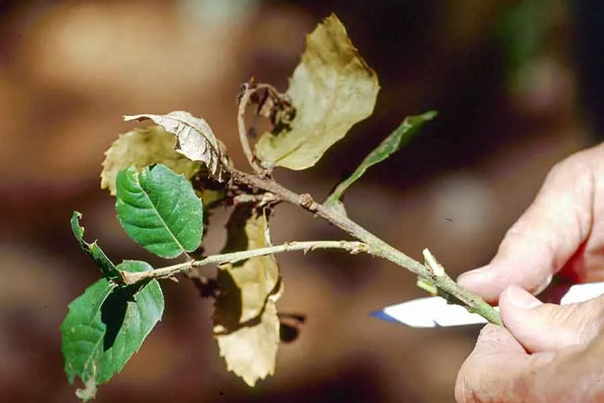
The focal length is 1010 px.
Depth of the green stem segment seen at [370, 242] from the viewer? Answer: 11.4 in.
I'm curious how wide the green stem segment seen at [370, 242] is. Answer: 0.2 in.
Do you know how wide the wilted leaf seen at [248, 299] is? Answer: 0.7 in.
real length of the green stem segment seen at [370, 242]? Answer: 3.5 in.
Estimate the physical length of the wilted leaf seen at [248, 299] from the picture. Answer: 2.2 in.
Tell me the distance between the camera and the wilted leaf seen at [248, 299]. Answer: 12.1 in.
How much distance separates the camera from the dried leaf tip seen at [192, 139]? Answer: 10.7 in.
